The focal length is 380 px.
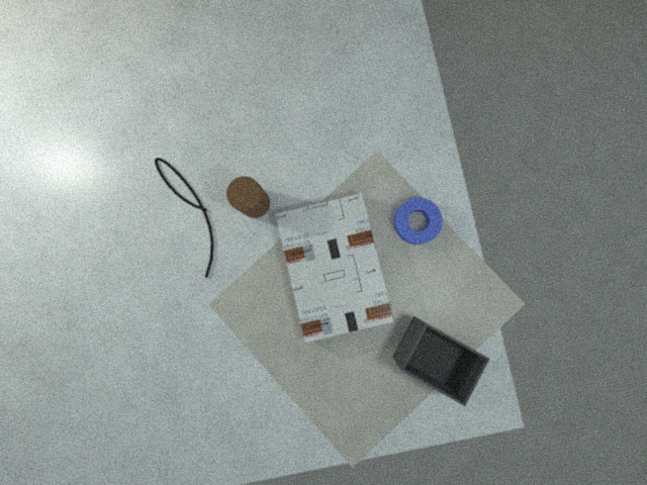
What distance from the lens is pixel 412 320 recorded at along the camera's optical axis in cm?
55.5

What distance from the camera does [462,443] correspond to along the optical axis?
1.305 metres

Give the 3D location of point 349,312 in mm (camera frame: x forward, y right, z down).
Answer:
(540, 37, 101)

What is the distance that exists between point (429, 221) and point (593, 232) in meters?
1.131

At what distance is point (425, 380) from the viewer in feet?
1.606

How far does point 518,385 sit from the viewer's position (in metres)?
1.314

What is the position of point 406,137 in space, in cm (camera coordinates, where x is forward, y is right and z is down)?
(58.4, 13.0, -16.3)

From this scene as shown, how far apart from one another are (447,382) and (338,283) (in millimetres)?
218

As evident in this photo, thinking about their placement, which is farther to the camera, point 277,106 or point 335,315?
point 277,106

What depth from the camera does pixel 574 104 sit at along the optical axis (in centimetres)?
138.1

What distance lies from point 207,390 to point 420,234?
393 millimetres

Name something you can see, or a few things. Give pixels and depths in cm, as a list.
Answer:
- bin (440, 361): 55.5 cm
- book (334, 268): 54.5 cm

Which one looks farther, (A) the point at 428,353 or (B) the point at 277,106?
(B) the point at 277,106

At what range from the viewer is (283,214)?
553mm

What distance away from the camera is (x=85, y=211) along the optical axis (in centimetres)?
58.8

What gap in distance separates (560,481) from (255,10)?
1.657 metres

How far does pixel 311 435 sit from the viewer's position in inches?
21.84

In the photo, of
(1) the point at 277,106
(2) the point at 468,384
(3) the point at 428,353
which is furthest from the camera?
(1) the point at 277,106
